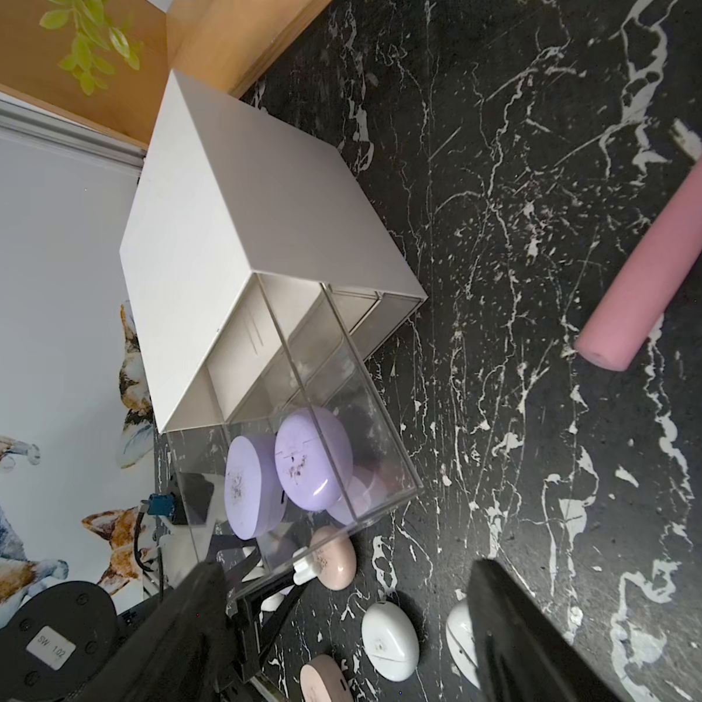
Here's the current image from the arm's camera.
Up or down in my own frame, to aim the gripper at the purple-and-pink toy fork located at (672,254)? Up
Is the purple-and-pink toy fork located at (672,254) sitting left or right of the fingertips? Right
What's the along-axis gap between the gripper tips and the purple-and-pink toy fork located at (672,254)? About 0.11 metres
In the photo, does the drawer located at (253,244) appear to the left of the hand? Yes
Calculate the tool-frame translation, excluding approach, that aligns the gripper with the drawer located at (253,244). 0.06 metres to the left, then 0.04 metres up
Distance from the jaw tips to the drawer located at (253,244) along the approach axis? About 0.16 metres
